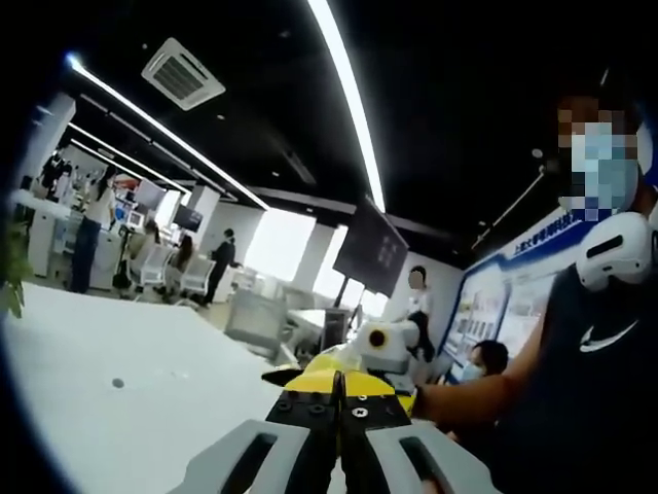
Which has the lower depth value, the spot at pixel [522, 326] or the spot at pixel [210, 153]?
Answer: spot at pixel [522, 326]
Estimate how far the spot at pixel [522, 326] lies from the spot at pixel [210, 153] in the physical scene. (Unit: m)
Answer: 5.73
The spot at pixel [281, 218] to the spot at pixel [189, 273], how far, in m?
Answer: 3.45
what is distance of the spot at pixel [272, 293] to the camera
(Unit: m)
Answer: 4.31
